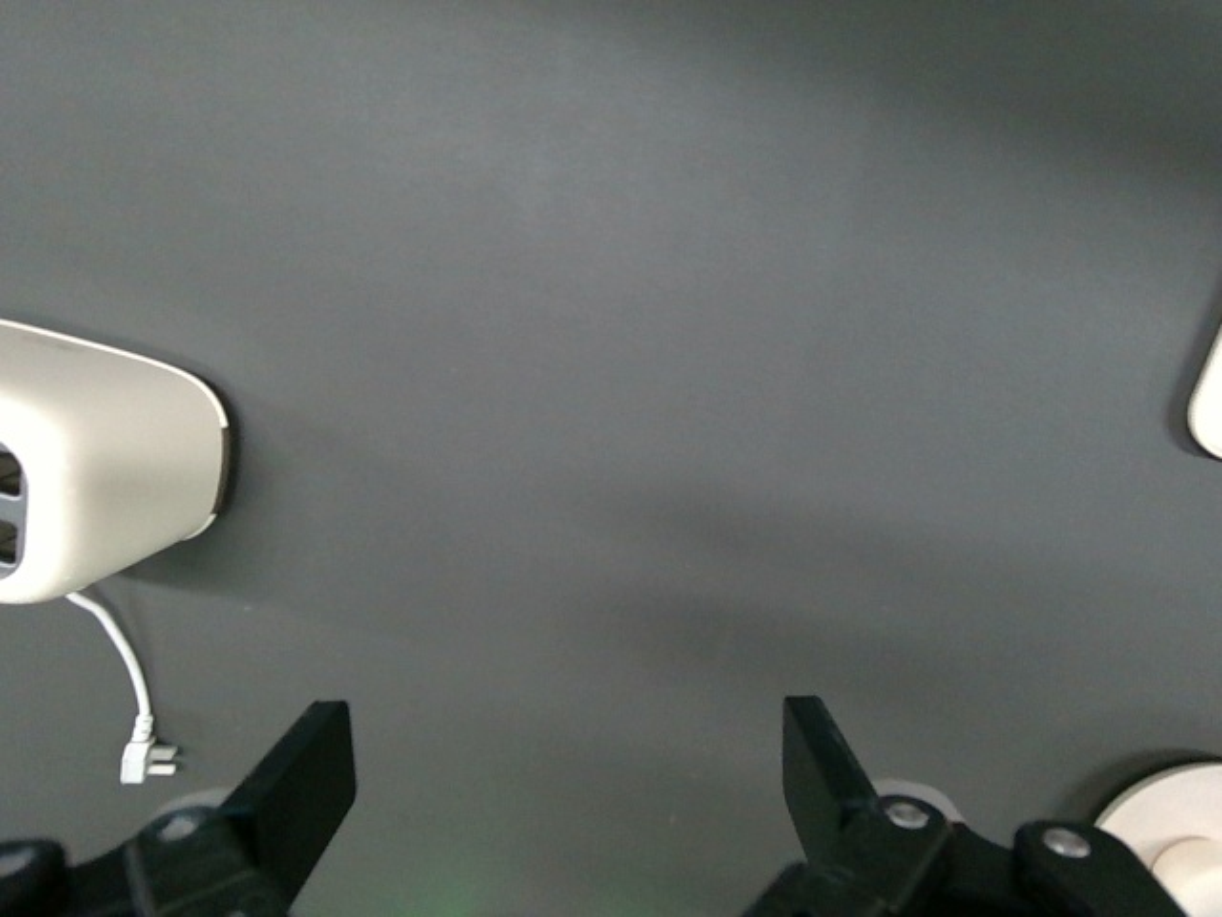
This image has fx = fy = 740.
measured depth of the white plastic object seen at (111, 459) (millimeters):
435
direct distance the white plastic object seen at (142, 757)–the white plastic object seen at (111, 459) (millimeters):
321
